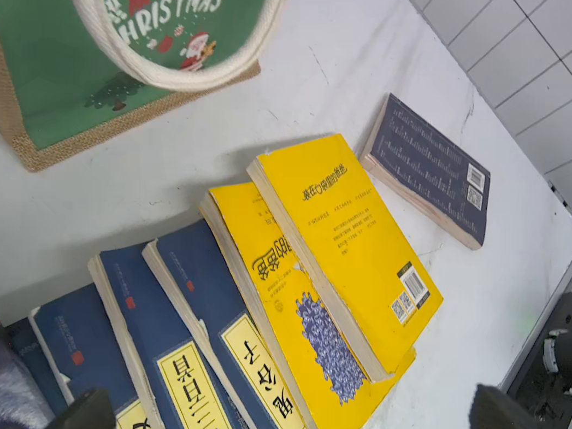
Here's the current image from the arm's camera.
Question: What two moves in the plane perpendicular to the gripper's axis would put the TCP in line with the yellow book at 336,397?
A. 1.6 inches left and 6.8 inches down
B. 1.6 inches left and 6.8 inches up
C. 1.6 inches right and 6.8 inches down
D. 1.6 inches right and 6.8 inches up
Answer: C

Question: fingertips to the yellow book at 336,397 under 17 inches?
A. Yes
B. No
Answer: A

